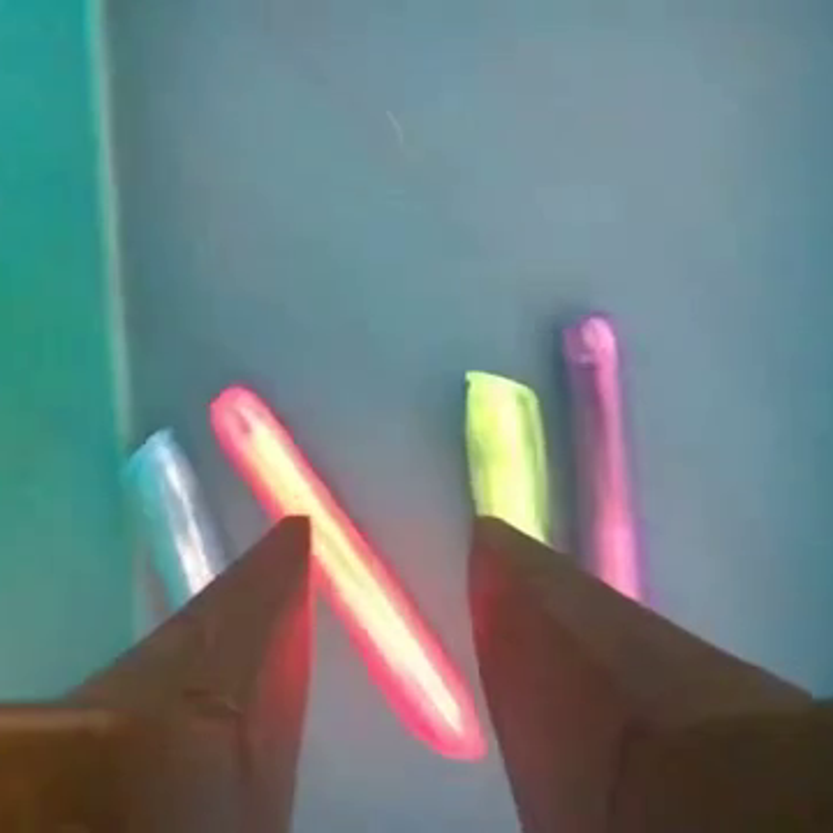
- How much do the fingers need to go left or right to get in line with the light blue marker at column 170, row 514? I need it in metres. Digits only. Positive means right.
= -0.04
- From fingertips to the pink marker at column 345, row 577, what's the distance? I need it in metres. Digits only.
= 0.05
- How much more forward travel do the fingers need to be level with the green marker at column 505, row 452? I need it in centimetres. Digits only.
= 4
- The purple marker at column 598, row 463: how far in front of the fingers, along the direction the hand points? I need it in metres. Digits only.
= 0.04
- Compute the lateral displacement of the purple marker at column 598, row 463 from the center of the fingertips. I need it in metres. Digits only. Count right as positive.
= +0.04
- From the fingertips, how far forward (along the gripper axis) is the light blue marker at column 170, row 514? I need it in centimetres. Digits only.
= 4
